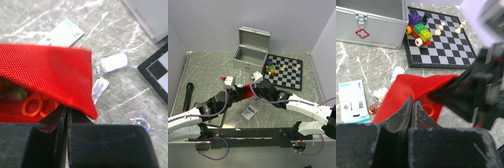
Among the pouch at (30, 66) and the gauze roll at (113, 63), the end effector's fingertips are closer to the pouch.
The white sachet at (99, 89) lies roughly 17.6 centimetres from the fingertips.
